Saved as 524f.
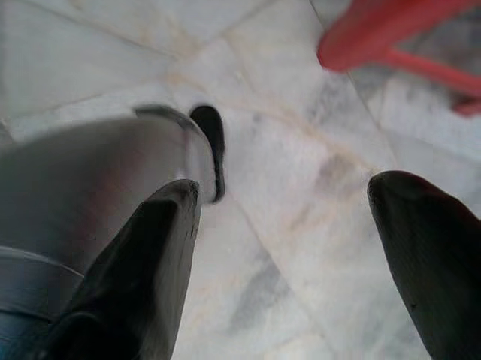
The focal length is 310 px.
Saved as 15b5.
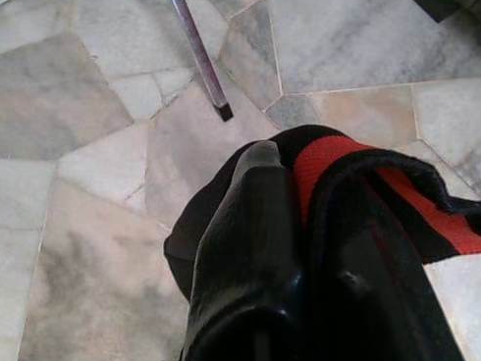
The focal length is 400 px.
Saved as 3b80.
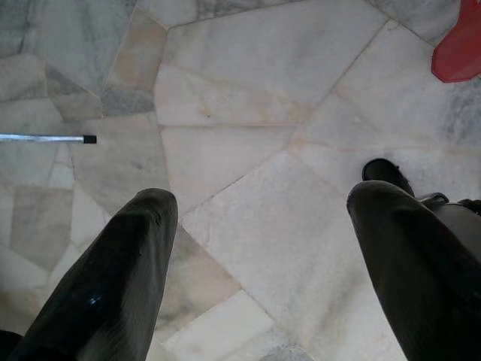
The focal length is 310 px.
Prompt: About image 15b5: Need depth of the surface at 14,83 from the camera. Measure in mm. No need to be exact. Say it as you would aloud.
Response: Seven hundred forty-four millimetres.

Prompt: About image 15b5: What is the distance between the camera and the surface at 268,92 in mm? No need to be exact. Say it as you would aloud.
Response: Seven hundred thirty-eight millimetres.

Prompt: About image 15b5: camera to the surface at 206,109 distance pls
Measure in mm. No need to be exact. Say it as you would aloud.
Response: Seven hundred twenty-seven millimetres.

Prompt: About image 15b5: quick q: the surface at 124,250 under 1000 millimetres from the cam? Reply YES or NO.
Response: YES.

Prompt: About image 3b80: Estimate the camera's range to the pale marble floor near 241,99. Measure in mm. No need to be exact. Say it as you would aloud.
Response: Six hundred sixty-eight millimetres.

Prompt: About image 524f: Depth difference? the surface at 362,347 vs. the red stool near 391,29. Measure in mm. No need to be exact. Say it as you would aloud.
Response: Three hundred twenty-two millimetres.

